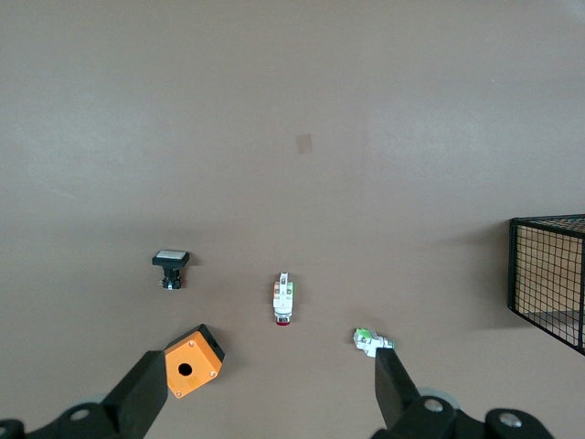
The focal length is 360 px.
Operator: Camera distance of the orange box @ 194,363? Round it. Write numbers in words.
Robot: Fifty-five centimetres.
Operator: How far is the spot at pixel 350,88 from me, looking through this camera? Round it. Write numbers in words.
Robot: Fifty-five centimetres.
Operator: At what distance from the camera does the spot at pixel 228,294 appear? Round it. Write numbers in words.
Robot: Sixty centimetres.
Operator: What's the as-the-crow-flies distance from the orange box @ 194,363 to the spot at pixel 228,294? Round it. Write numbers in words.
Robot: Twelve centimetres.
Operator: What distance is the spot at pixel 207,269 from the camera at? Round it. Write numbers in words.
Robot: Fifty-nine centimetres.
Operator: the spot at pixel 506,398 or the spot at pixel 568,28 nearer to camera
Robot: The spot at pixel 568,28.
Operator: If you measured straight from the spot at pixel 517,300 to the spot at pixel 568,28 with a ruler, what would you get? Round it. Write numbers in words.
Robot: Forty-three centimetres.
